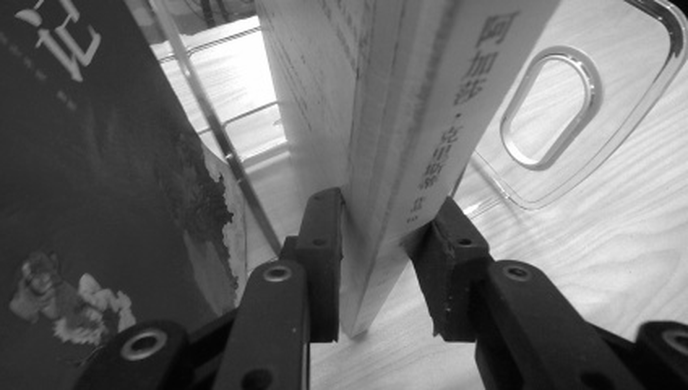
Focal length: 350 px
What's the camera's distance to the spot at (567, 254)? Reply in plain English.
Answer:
23.7 cm from the camera.
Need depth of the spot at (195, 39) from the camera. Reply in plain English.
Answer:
Maybe 32.4 cm.
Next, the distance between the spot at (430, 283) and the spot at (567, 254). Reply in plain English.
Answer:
Around 19.8 cm.
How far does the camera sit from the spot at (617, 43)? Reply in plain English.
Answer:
It's 34.5 cm away.
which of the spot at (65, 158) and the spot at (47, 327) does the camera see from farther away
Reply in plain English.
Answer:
I think the spot at (65, 158).
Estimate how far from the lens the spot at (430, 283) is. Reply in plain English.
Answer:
Somewhere near 8.8 cm.
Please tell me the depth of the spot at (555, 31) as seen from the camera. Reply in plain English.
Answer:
35.1 cm.
